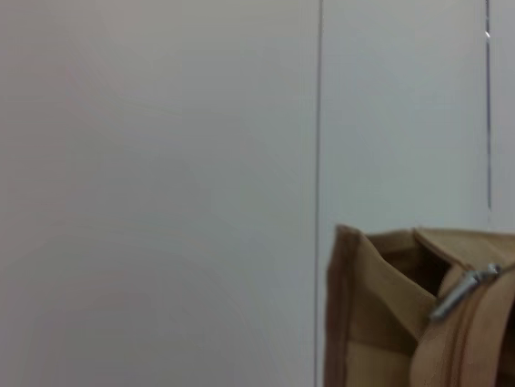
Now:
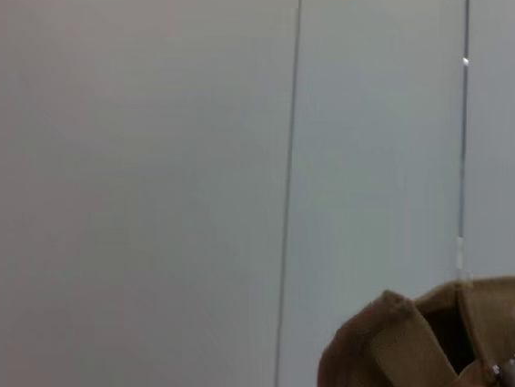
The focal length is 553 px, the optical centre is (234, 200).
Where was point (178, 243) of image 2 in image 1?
[220, 229]
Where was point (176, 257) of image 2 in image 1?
[218, 242]
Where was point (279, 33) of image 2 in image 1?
[305, 27]
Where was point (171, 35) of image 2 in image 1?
[206, 38]
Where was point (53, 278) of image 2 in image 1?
[112, 264]
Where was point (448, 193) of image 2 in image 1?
[475, 172]
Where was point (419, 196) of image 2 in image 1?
[446, 176]
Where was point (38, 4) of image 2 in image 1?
[88, 18]
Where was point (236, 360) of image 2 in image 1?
[276, 335]
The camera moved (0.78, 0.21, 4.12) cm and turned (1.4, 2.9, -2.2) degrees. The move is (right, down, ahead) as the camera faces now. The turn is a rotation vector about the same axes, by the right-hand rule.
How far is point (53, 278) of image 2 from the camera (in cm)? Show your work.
Same point in image 1: (112, 264)
Lens distortion: small
Corrected for the turn = (112, 264) rotated by (-1.4, -2.9, 2.2) degrees = (79, 273)
Shift in x = 79 - 53 = 26 px
Pixels from centre = 79 - 234 = -155 px
Depth = (focal length × move right - pixels from centre × move ahead) / shift = (553 × 0.78 - (-155) × 4.12) / 26 = (431.34 - (-638.6)) / 26 = 1069.94 / 26 = 41.2 cm
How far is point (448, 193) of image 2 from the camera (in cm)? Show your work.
Same point in image 1: (475, 172)
Lens distortion: small
Corrected for the turn = (475, 172) rotated by (-1.4, -2.9, 2.2) degrees = (443, 195)
Shift in x = 443 - 448 = -5 px, too small to triangulate
Depth ≈ 82.5 cm
